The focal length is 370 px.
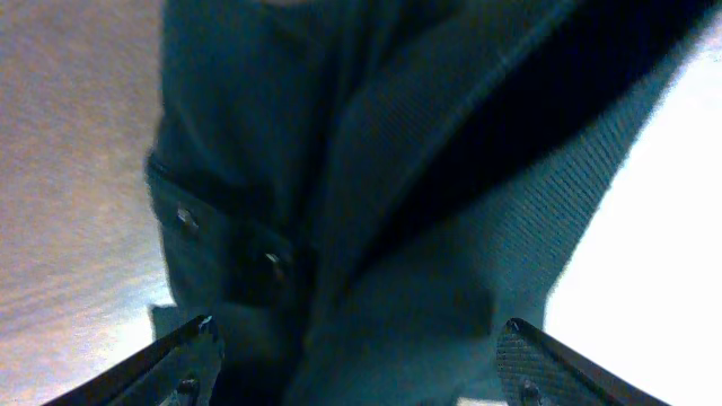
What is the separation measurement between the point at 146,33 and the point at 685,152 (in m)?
0.262

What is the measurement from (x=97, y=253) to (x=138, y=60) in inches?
4.92

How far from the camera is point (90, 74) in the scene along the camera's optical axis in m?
0.194

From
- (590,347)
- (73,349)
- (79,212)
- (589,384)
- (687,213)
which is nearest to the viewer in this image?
(589,384)

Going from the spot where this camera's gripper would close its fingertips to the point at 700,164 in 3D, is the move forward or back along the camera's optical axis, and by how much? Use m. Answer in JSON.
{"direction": "forward", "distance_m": 0.068}

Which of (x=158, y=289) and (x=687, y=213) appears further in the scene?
(x=158, y=289)

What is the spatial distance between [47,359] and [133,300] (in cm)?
10.1

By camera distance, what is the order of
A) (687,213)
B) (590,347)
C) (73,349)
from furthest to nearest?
1. (73,349)
2. (590,347)
3. (687,213)

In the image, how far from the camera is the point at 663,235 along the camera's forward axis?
175mm

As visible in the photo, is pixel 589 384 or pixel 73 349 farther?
pixel 73 349

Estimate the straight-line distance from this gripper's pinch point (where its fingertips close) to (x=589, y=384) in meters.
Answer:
0.052

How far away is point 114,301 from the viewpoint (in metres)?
0.240

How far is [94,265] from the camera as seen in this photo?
0.766 feet

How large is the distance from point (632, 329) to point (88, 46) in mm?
322

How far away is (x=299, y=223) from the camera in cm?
12.6

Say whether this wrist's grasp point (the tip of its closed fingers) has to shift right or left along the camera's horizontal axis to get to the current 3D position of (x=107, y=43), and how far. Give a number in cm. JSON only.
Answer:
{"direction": "left", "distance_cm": 12.9}

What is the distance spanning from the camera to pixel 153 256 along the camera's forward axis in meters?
0.223

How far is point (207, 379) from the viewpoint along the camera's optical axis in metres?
0.089

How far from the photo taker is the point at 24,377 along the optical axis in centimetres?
27.7

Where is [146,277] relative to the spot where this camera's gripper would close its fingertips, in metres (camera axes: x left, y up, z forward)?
(0.133, -0.013, 0.135)

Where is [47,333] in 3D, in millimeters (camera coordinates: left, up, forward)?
(221, -94, 259)

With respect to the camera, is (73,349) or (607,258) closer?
(607,258)

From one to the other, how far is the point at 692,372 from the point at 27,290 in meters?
0.410

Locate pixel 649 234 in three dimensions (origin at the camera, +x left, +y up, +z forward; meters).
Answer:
(-0.141, -0.016, 0.176)

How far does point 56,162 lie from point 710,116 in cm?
33.5

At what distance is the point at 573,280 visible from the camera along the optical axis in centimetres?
18.8

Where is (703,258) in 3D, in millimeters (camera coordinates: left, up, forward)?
(-167, -28, 175)
